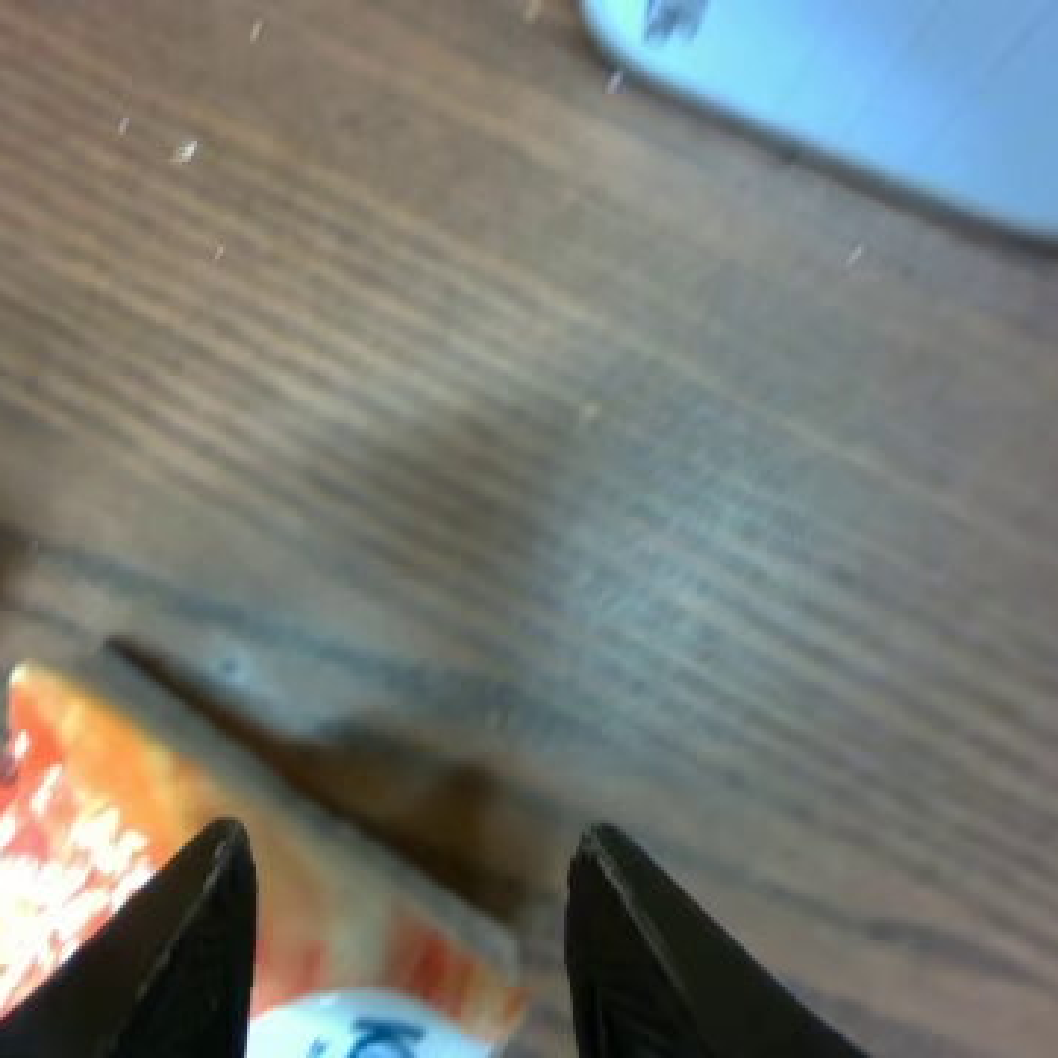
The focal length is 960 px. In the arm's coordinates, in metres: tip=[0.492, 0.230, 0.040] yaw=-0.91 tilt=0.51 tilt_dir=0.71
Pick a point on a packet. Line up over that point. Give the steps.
Packet: pixel (116, 774)
Going straight down, the gripper lands at: (414, 789)
Gap right in the picture ≈ -0.035 m
Gap up in the picture ≈ 0.006 m
Picture right, in the arm's axes = (cos(yaw), sin(yaw)) = (cos(-0.91), sin(-0.91)) = (0.614, -0.790)
Picture up, in the arm's axes = (-sin(yaw), cos(yaw)) = (0.790, 0.614)
Move = gap right · picture right + gap up · picture up = -0.035 · (0.614, -0.790) + 0.006 · (0.790, 0.614) = (-0.017, 0.031) m
Target = tip + move = (0.492, 0.230) + (-0.017, 0.031) = (0.475, 0.261) m
Distance to move = √((-0.017)² + 0.031²) = 0.035 m
Already lined up (within 0.02 m)? 0.035 ≥ 0.02, so no
